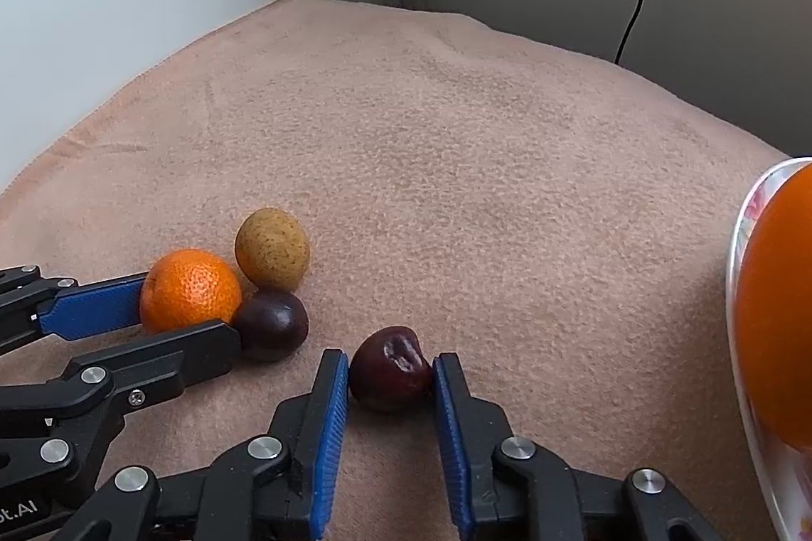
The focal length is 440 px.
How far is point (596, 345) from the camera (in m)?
0.122
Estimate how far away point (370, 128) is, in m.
0.201
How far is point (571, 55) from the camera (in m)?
0.221
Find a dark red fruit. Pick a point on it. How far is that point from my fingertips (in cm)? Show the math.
Where the fingertips would meet: pixel (387, 375), depth ~ 12.9 cm
Dark red fruit: pixel (391, 377), depth ~ 11.2 cm
Ahead = object depth - fingertip depth = 11.2 - 12.9 = -1.7 cm
Right of the fingertips ~ 0.1 cm
Down from the fingertips ~ -0.4 cm
Distance = sqrt(ahead**2 + right**2 + down**2) = sqrt((-1.7)**2 + 0.1**2 + (-0.4)**2) = 1.7 cm
